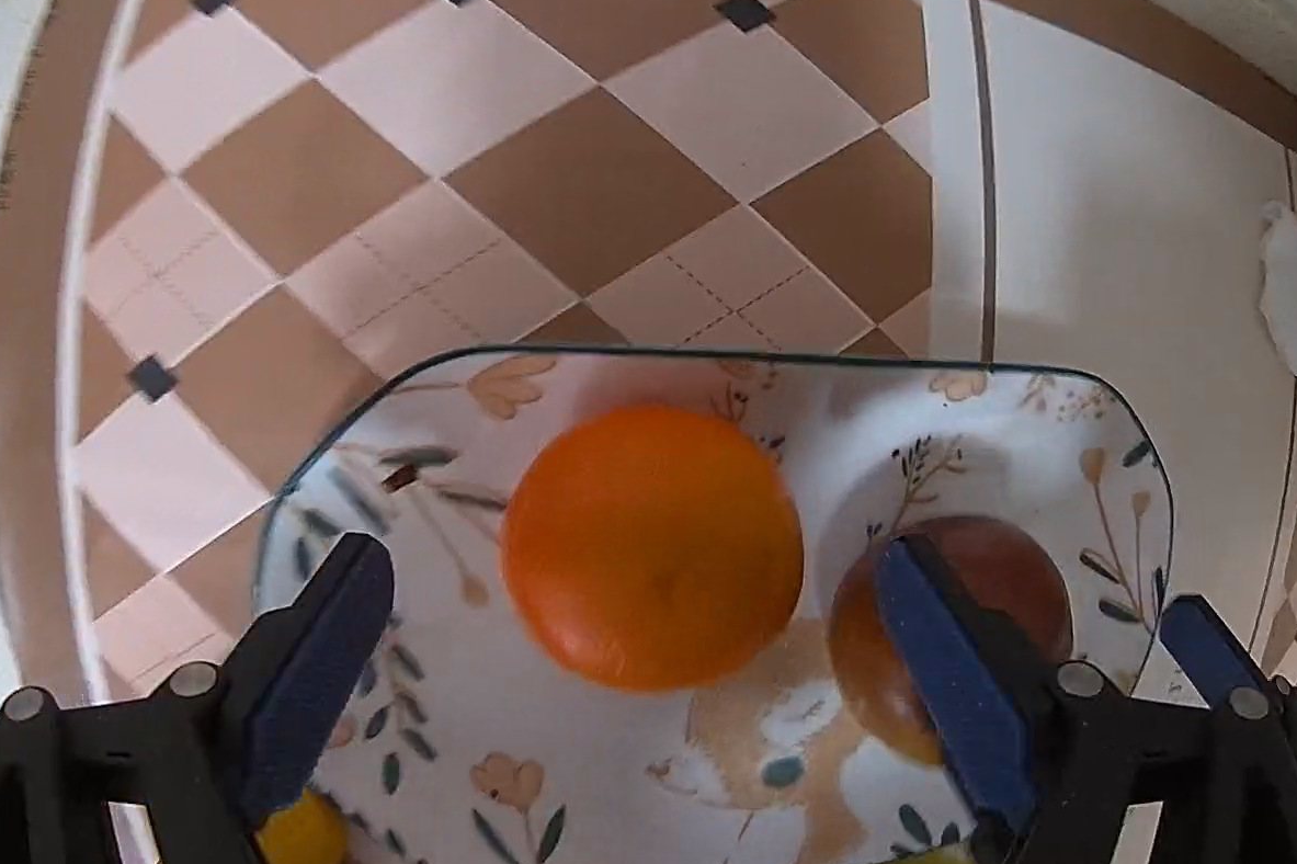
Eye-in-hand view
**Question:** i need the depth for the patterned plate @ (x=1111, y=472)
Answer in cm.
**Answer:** 17.3 cm

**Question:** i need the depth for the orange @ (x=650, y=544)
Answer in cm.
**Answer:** 12.0 cm

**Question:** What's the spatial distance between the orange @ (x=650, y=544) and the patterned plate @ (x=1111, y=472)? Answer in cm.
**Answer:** 16.0 cm

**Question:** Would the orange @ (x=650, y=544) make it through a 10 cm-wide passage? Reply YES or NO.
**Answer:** YES

